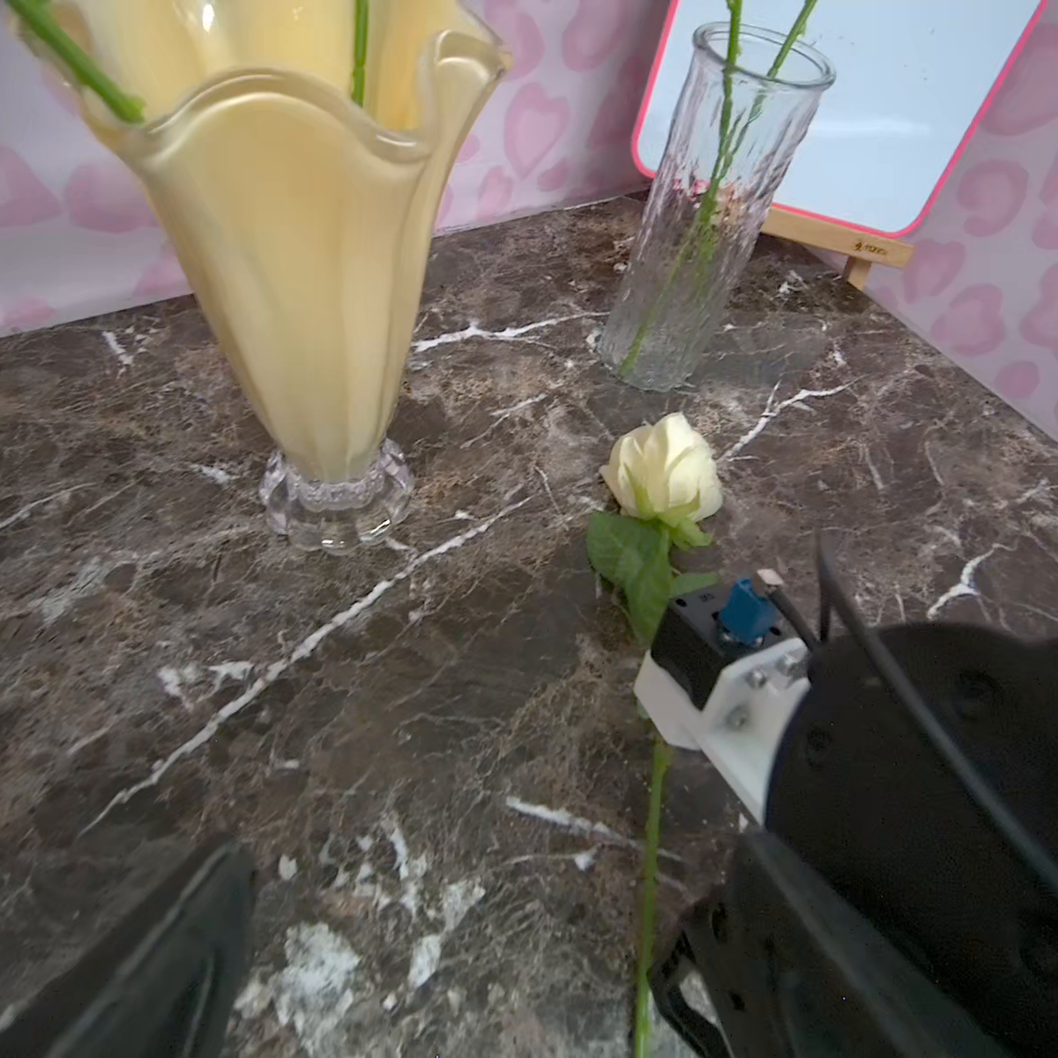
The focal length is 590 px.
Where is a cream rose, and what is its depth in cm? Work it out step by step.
Location: (661, 472)
Edge pixels: (615, 497), (711, 455)
Size in the image = √((711 − 615)² + (497 − 455)²) = 105 px
Real size ≈ 6.0 cm
Depth = focal length × real size / size in the image = 590 × 6.0 / 105 = 33.7 cm
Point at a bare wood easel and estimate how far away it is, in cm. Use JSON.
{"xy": [867, 251], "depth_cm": 54.7}
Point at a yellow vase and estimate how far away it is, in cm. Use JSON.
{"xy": [296, 185], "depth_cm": 17.4}
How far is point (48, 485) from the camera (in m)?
0.349
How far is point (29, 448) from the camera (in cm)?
36.2
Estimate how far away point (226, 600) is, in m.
0.322
